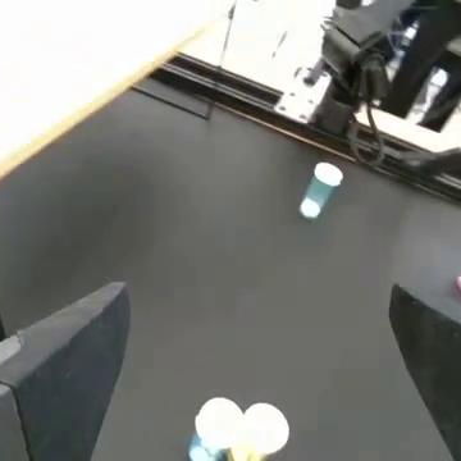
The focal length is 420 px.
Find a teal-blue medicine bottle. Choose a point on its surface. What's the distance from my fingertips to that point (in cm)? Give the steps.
Where the fingertips would meet: pixel (257, 307), depth ≈ 11.0 cm
Teal-blue medicine bottle: pixel (327, 177), depth ≈ 44.3 cm
Ahead = object depth - fingertip depth = 44.3 - 11.0 = 33.3 cm
Right of the fingertips ≈ 10.6 cm
Down from the fingertips ≈ -8.0 cm
Straight-line distance = √(ahead² + right² + down²) = √(33.3² + 10.6² + (-8.0)²) = 35.9 cm
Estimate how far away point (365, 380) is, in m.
0.35
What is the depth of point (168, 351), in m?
0.33
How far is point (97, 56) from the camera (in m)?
0.33
